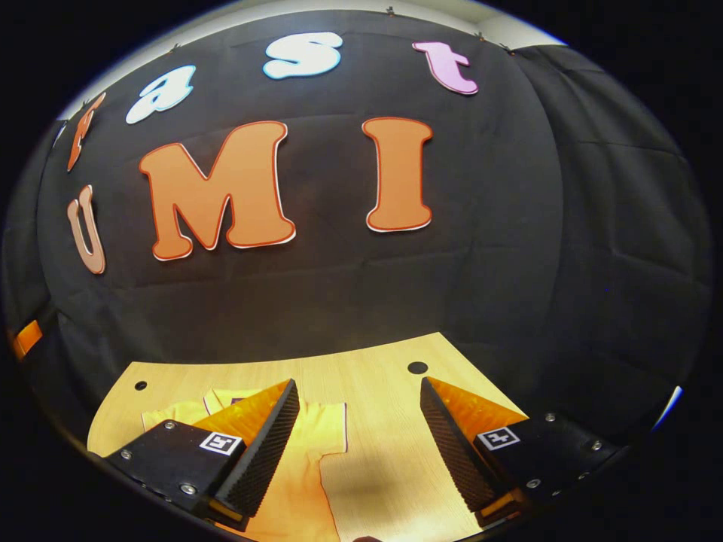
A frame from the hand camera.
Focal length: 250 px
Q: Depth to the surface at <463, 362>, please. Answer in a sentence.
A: The distance between the lens and the surface at <463, 362> is 520 millimetres.
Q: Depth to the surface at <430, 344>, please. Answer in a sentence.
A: The distance between the lens and the surface at <430, 344> is 629 millimetres.
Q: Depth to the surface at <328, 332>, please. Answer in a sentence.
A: The distance between the lens and the surface at <328, 332> is 601 millimetres.
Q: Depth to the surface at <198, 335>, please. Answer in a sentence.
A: The distance between the lens and the surface at <198, 335> is 525 millimetres.
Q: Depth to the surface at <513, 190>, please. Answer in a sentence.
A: The distance between the lens and the surface at <513, 190> is 517 millimetres.
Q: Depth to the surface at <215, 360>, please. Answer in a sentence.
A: The distance between the lens and the surface at <215, 360> is 565 millimetres.
